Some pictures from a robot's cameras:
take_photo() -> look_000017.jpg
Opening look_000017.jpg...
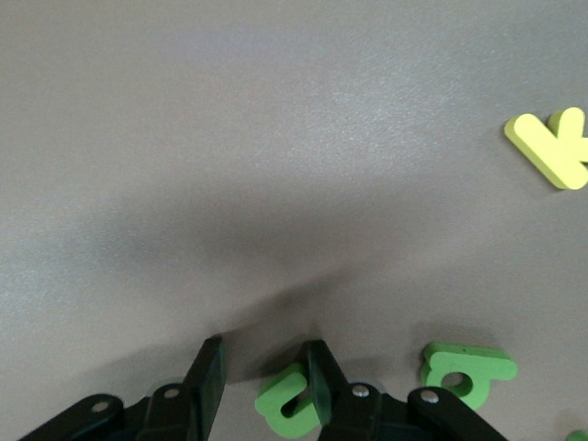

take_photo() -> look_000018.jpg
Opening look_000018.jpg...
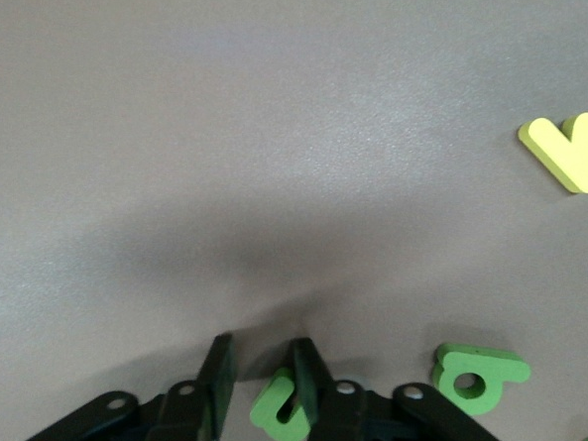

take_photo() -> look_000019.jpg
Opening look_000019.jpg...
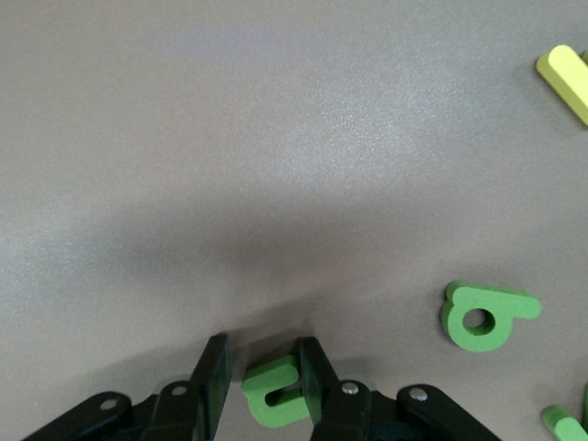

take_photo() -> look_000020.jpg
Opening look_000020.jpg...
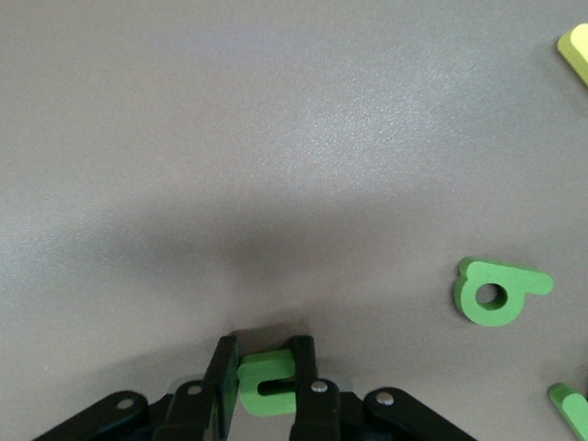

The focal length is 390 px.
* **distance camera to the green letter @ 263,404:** 14.8 cm
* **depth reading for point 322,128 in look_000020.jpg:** 14.7 cm
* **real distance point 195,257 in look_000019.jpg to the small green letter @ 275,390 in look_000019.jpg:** 6.2 cm
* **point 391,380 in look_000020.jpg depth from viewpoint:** 15.5 cm
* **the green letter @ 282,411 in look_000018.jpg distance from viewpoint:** 15.0 cm
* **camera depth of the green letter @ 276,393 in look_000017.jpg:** 14.8 cm
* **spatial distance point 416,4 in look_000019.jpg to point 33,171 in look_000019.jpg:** 16.2 cm
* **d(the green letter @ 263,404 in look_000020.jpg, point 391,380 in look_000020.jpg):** 5.2 cm
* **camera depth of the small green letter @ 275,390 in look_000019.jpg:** 15.2 cm
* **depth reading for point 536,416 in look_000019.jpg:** 15.1 cm
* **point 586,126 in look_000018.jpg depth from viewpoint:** 13.3 cm
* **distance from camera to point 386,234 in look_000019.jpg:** 14.7 cm
